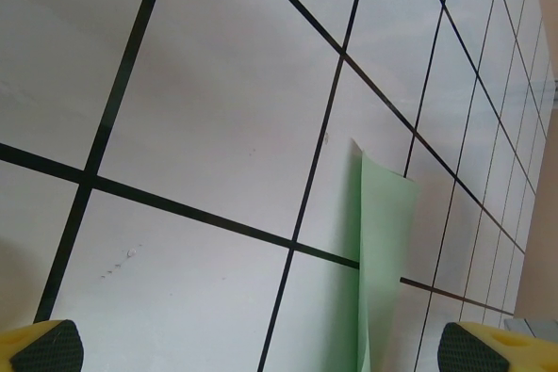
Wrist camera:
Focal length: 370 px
Which way, and how far, should the hand shift sideways to be centered on the sheet at [384, 258]?

8.3cm right

How far away along the pointing direction is the sheet at [384, 258] from the gripper fingertips?

13.5cm

